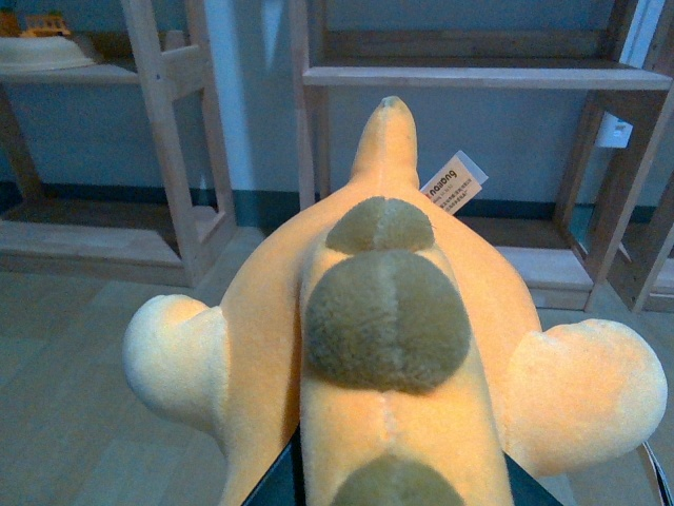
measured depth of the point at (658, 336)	81.6 centimeters
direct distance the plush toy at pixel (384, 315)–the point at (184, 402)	9.3 centimeters
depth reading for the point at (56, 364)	79.7 centimeters
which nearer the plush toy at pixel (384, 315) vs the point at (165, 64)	the plush toy at pixel (384, 315)
